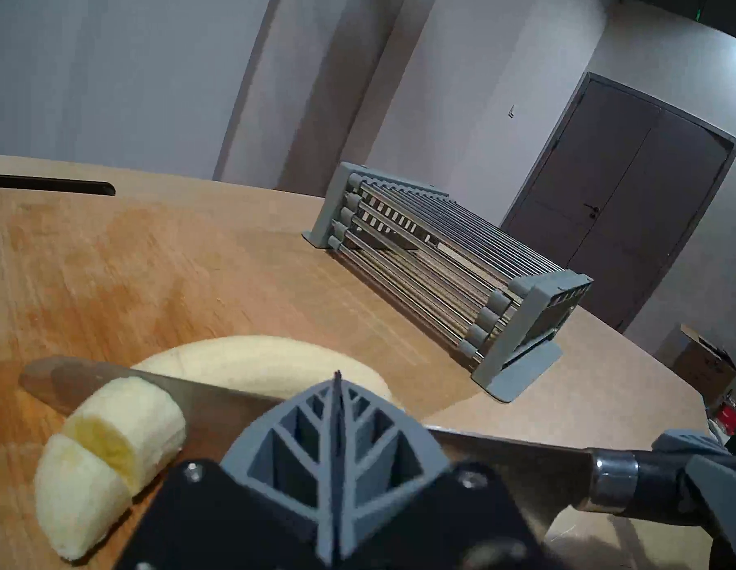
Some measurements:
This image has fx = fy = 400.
What depth does the camera see the spot at pixel 552,223 at?
Answer:
4.00m.
what is distance of the spot at pixel 693,143 to the camera
Answer:
3.18m.
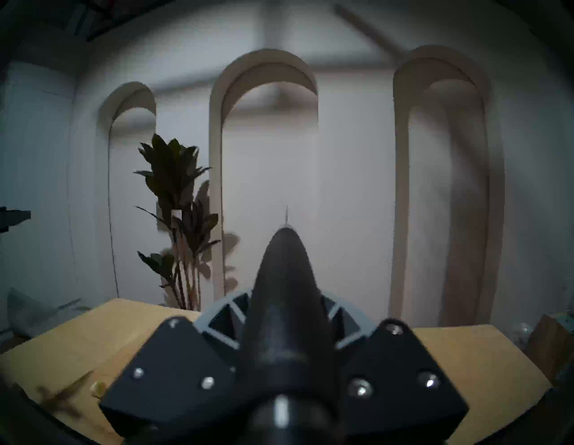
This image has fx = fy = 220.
What depth does the camera see the spot at pixel 128,271 at?
Answer:
2.05m.
what is distance of the spot at pixel 324,51 to the camera
Answer:
1.37m.
